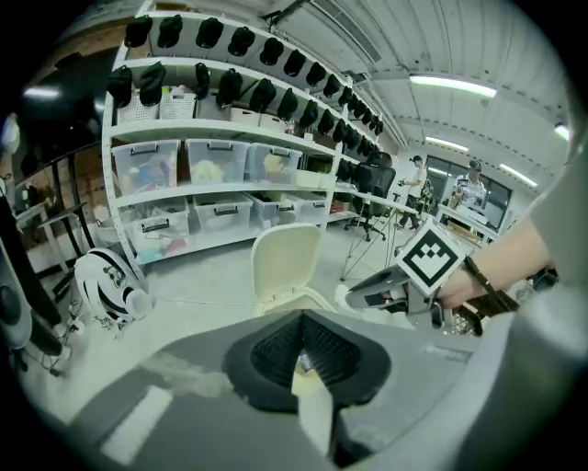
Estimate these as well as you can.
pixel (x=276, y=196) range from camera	1.39 m
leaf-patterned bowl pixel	not in the image
